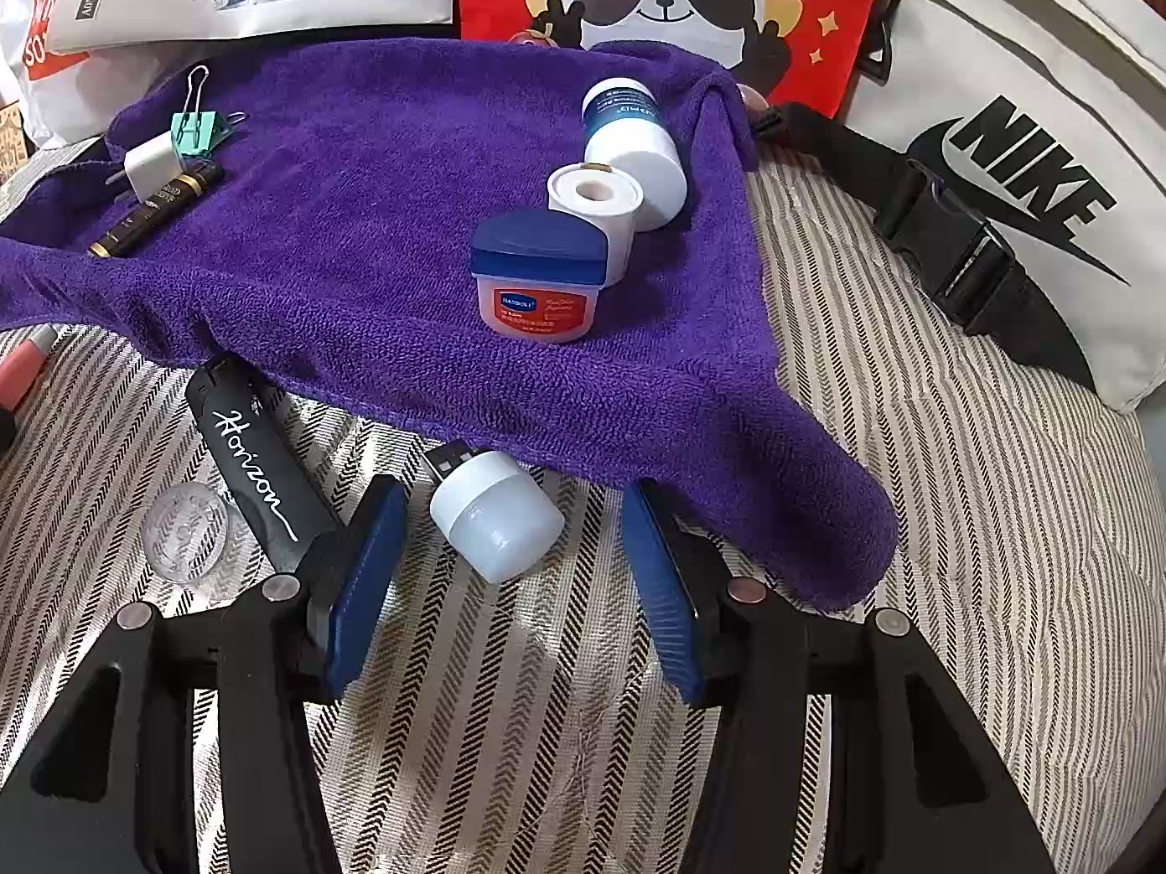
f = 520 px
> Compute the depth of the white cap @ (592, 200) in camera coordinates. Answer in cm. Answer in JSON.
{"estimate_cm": 15.8}
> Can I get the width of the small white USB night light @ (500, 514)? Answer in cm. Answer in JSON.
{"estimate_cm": 2.3}
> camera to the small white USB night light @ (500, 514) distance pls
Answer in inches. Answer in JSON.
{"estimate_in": 4.1}
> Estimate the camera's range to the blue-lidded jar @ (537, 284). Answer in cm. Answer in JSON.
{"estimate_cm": 13.2}
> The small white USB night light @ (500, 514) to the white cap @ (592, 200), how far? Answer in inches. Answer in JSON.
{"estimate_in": 4.0}
